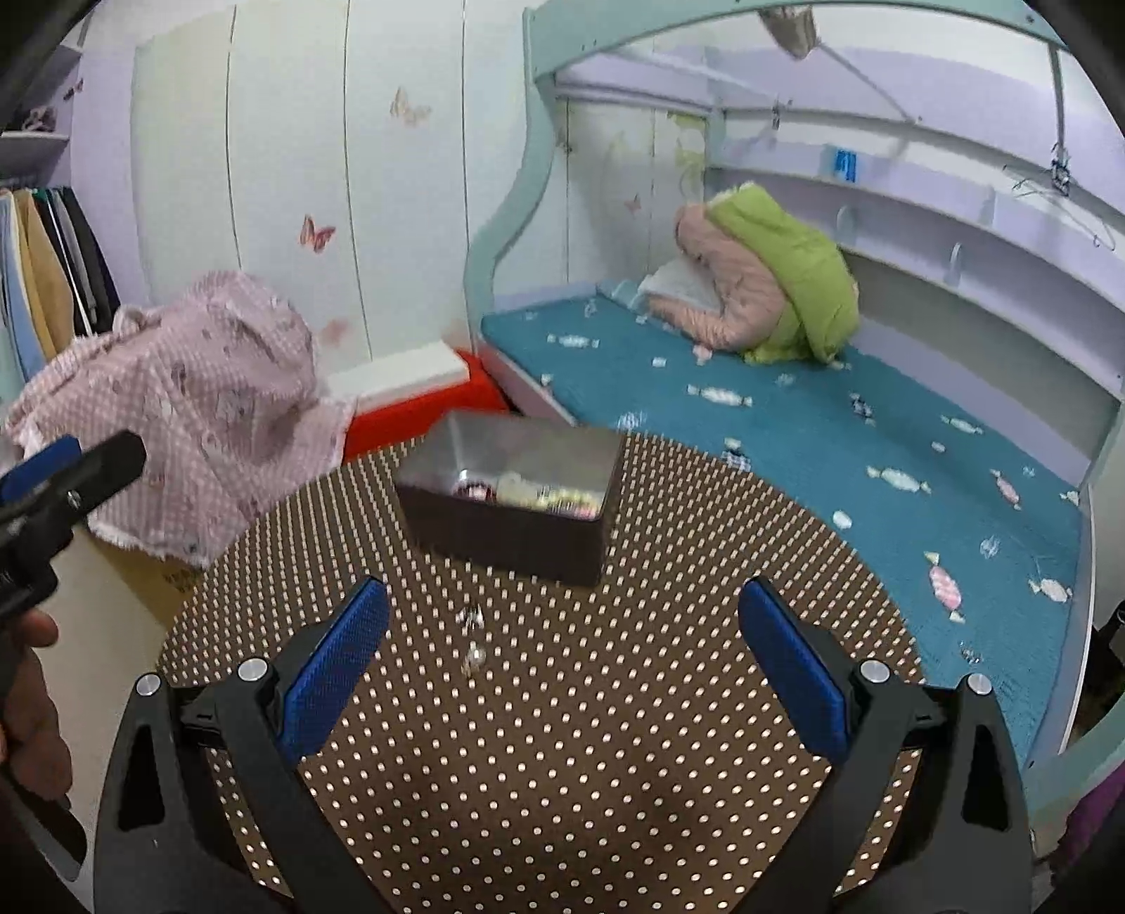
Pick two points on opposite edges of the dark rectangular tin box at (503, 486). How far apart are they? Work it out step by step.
Actual size: about 11.6 cm
Edge pixels: (487, 566), (519, 416)
Size in the image = sqrt((519 - 487)^2 + (566 - 416)^2) = 153 px
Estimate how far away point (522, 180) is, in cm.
131.4
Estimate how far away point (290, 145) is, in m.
0.88
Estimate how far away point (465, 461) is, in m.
0.37
